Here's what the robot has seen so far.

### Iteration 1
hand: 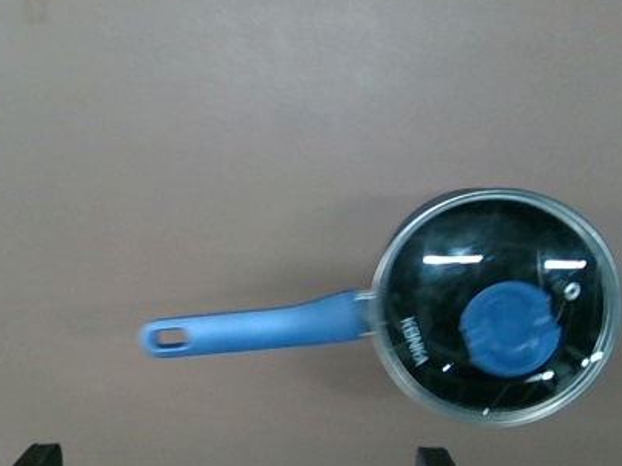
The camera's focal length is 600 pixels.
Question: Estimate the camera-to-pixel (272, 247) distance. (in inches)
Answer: 20.5 in.

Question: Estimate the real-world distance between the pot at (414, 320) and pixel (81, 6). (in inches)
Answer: 15.0 in.


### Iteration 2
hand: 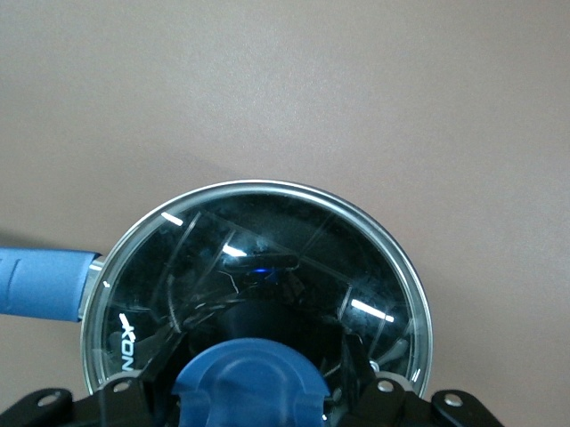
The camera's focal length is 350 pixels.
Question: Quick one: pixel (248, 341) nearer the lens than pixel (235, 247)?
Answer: Yes.

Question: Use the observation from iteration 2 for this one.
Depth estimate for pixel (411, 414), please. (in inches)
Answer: 4.1 in.


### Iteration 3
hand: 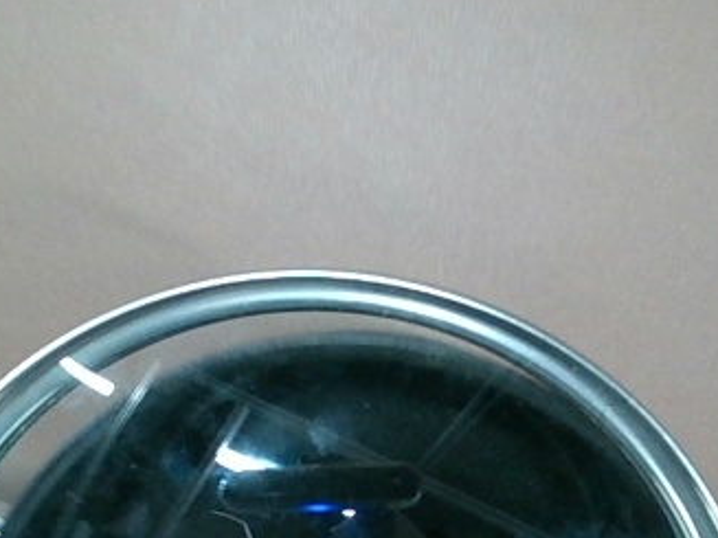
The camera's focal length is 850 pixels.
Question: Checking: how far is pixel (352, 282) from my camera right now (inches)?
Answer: 6.6 in.

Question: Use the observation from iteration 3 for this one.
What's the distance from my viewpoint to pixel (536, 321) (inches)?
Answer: 9.9 in.


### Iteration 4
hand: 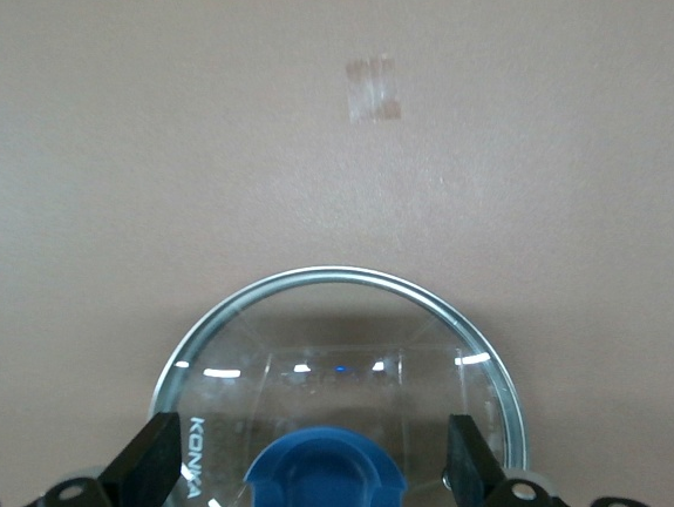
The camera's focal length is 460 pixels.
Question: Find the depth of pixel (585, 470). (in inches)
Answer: 7.9 in.


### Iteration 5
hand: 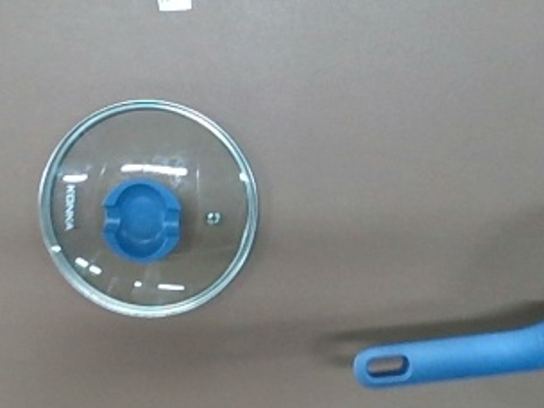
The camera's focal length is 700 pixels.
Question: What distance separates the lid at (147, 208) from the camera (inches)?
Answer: 19.3 in.

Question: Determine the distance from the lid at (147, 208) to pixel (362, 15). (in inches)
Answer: 8.4 in.

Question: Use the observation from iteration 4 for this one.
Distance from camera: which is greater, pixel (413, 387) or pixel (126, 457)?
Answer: Pixel (413, 387).


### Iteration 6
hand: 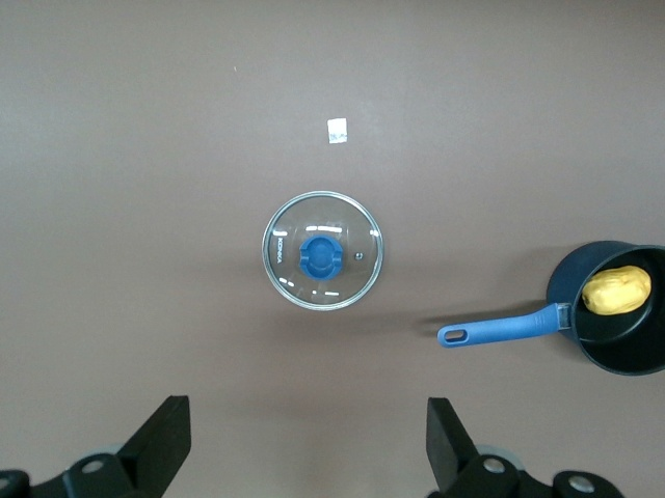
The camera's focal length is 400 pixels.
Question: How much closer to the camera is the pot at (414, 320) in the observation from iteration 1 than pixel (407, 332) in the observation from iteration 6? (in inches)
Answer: 6.4 in.

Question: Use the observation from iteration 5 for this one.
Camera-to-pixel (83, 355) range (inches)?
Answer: 21.8 in.

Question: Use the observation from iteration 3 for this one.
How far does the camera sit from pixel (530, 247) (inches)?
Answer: 9.9 in.

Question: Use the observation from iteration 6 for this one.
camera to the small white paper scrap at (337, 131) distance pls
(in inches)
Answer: 21.5 in.

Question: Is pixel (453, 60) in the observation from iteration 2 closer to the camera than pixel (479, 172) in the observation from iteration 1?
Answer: Yes.

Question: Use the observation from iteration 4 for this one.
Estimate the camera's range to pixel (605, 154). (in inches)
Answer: 7.9 in.

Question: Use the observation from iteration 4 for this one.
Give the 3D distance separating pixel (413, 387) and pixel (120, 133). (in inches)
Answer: 7.1 in.

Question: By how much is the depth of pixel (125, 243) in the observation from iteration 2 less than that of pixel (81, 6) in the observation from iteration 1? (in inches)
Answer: 13.1 in.

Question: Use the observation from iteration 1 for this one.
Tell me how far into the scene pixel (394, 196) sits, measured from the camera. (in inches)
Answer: 19.9 in.

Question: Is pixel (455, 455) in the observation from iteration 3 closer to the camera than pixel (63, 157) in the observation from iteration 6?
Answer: Yes.

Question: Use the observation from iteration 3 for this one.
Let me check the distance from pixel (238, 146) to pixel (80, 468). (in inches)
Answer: 4.7 in.

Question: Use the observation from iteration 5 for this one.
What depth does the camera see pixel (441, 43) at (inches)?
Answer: 21.0 in.

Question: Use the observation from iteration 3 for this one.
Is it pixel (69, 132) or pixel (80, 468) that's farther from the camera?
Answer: Pixel (69, 132).

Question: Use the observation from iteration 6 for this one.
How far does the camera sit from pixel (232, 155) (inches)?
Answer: 21.9 in.

